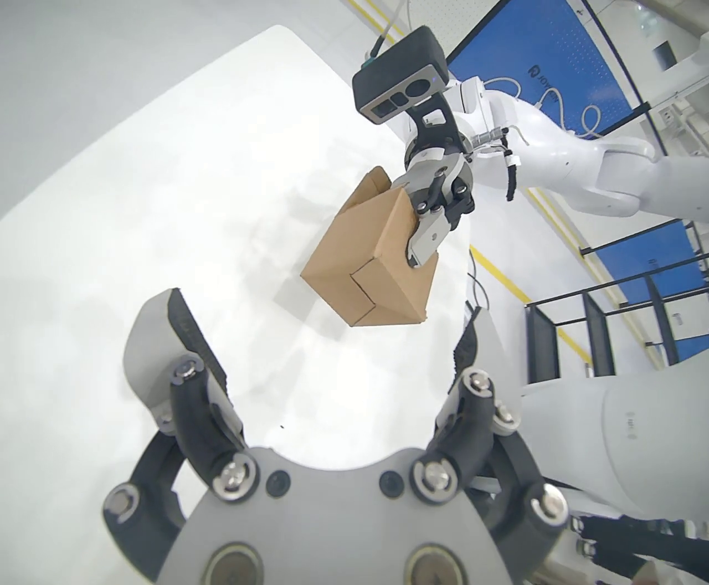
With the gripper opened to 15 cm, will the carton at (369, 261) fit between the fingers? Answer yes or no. yes
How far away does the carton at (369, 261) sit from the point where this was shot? ~17.8 cm
